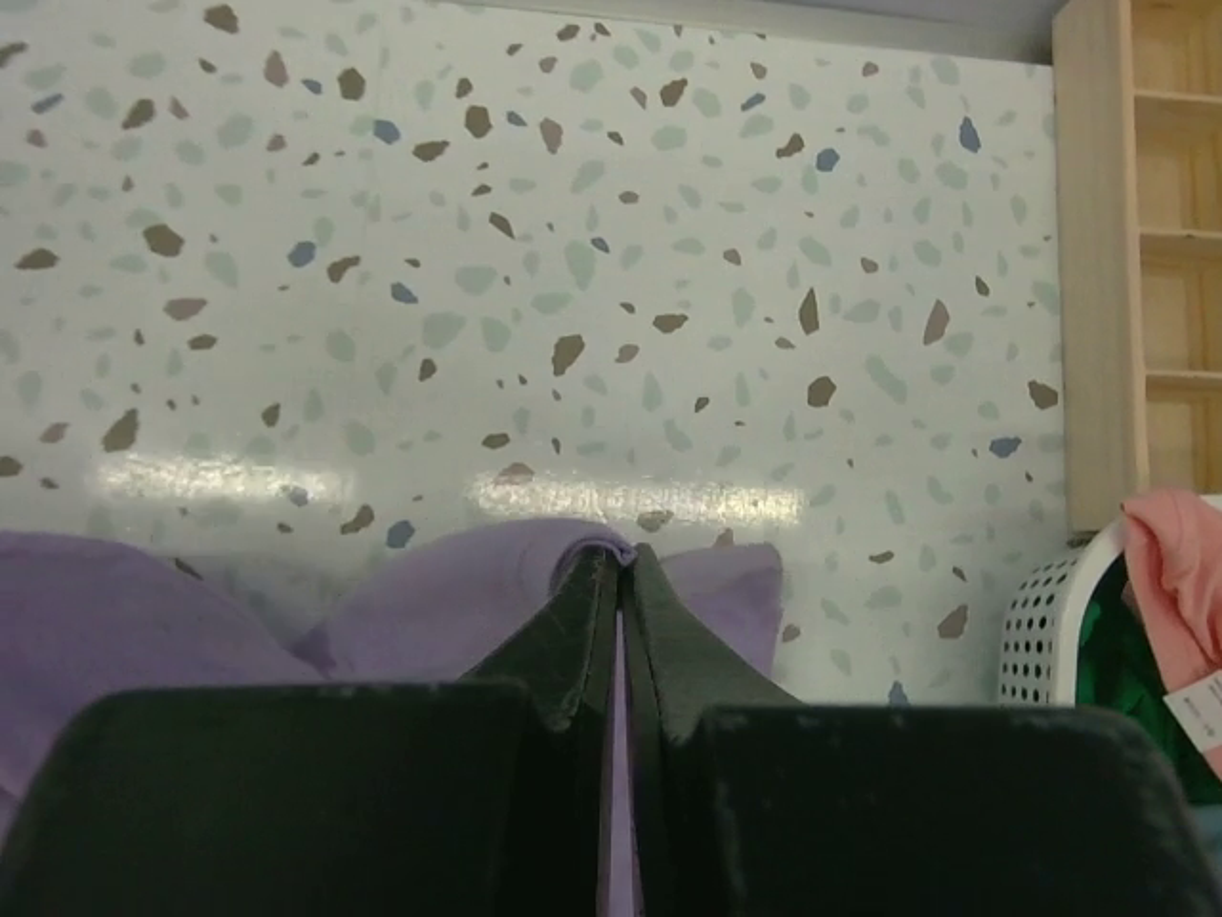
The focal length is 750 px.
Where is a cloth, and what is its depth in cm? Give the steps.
Location: (1173, 535)
Edges: (1171, 489), (1179, 688)
Size in the image = √((1179 − 1171)² + (688 − 489)²) = 199 px
Actual size ≈ 8.7 cm
Depth = focal length × actual size ÷ size in the image = 750 × 8.7 ÷ 199 = 32.8 cm
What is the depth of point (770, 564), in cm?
39.8
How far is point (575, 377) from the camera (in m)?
0.40
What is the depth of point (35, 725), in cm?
30.6
